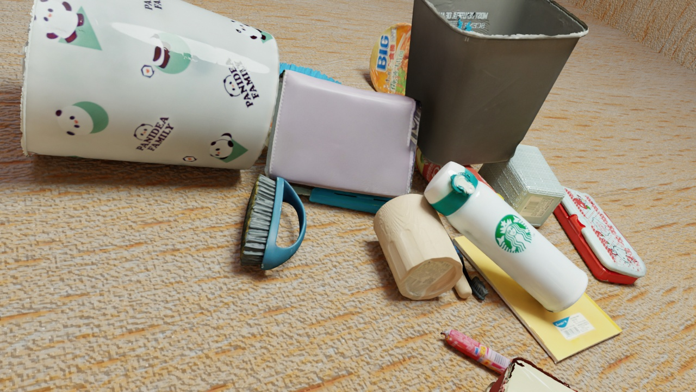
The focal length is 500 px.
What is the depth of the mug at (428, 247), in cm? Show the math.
Edge pixels: (396, 197), (437, 296)
Real span parallel to the image plane: about 13.4 cm
Apparent span = sqrt((437 - 396)^2 + (296 - 197)^2) = 107 px
Depth = focal length * real span / apparent span = 500 * 13.4 / 107 = 62.6 cm
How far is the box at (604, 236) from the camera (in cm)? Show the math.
Edge pixels: (564, 187), (637, 279)
Real span parallel to the image plane: about 19.0 cm
Apparent span = sqrt((637 - 564)^2 + (279 - 187)^2) = 117 px
Depth = focal length * real span / apparent span = 500 * 19.0 / 117 = 81.2 cm
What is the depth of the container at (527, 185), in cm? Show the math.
Edge pixels: (483, 164), (543, 224)
Real span parallel to the image plane: about 13.6 cm
Apparent span = sqrt((543 - 483)^2 + (224 - 164)^2) = 85 px
Depth = focal length * real span / apparent span = 500 * 13.6 / 85 = 80.0 cm
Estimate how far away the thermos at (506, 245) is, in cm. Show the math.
Edge pixels: (435, 174), (576, 301)
Real span parallel to the image plane: about 23.2 cm
Apparent span = sqrt((576 - 435)^2 + (301 - 174)^2) = 190 px
Depth = focal length * real span / apparent span = 500 * 23.2 / 190 = 61.1 cm
